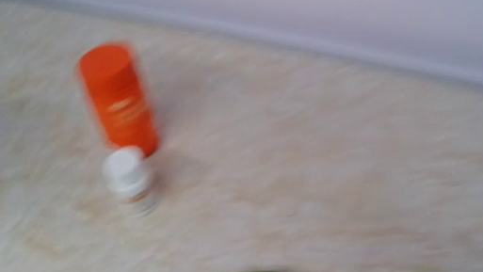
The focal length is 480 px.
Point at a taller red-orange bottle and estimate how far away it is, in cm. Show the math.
Position in the image: (107, 69)
Edge pixels: (95, 110), (144, 94)
Size in the image = √((144 − 95)² + (110 − 94)²) = 52 px
Actual size ≈ 4.6 cm
Distance = focal length × actual size / size in the image = 480 × 4.6 / 52 = 42.5 cm
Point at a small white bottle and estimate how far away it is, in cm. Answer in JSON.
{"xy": [128, 177], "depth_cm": 37.6}
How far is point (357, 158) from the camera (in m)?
0.450
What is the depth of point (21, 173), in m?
0.448
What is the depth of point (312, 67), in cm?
55.1
